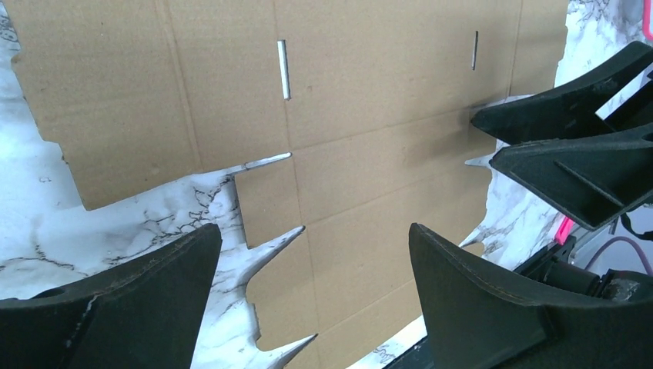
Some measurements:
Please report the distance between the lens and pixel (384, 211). 257 millimetres
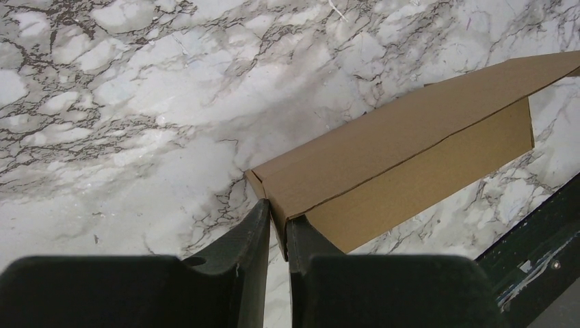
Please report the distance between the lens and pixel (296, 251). 83 millimetres
